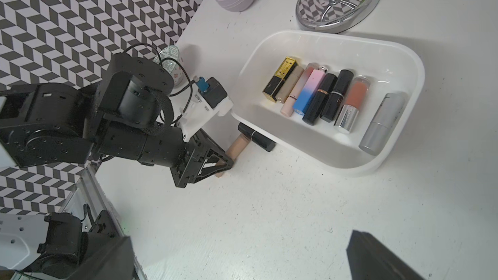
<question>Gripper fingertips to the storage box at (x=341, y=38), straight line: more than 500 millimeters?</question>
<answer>nope</answer>
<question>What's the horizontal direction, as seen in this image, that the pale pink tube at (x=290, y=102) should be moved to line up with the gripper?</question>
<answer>left</answer>
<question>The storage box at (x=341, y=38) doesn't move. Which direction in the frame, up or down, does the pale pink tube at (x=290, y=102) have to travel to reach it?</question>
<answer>up</answer>
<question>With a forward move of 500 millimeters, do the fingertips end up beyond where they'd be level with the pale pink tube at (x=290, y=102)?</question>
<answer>yep</answer>
